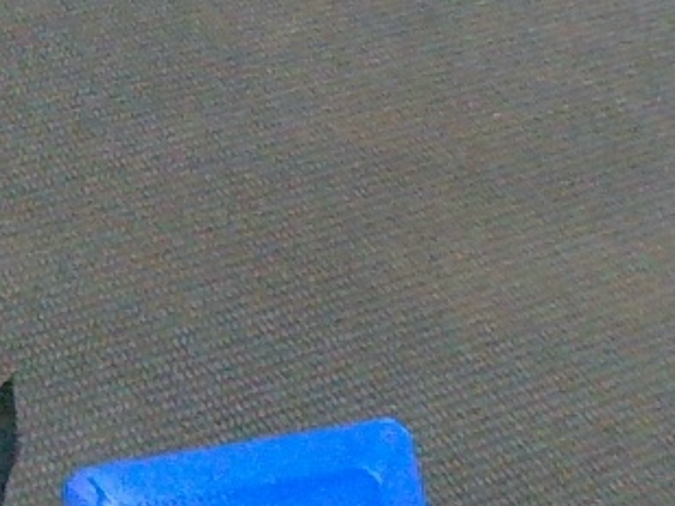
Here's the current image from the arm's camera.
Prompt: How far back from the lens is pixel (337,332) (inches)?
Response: Roughly 7.5 in.

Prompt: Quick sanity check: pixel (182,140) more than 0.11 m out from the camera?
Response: Yes.

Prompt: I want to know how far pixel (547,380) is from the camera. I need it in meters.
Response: The depth is 0.189 m.

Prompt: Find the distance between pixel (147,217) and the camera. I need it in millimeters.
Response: Looks like 197 mm.

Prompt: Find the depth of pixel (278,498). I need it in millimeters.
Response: Depth: 108 mm.

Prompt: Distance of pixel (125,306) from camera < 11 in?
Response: Yes.

